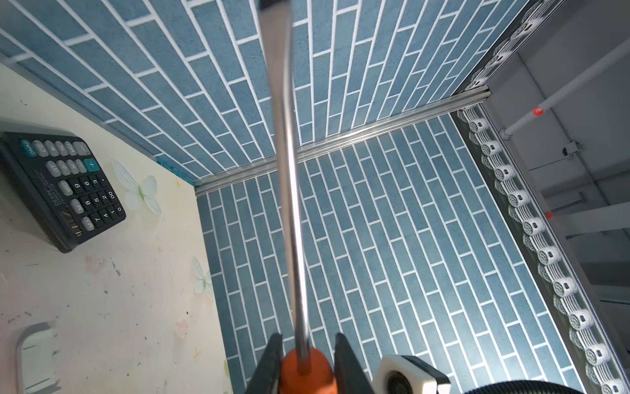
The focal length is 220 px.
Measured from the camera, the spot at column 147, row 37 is 0.305 m away.
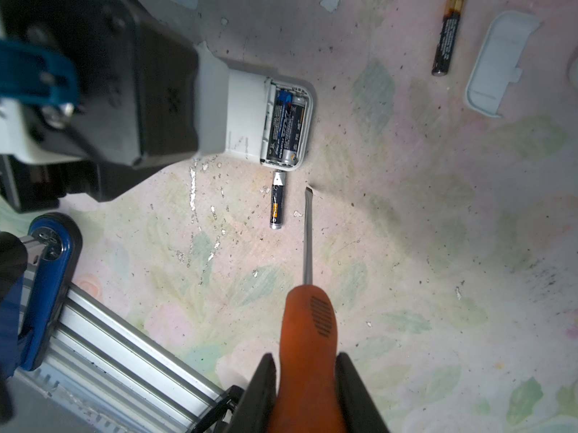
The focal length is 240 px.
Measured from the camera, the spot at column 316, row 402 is 0.066 m away.
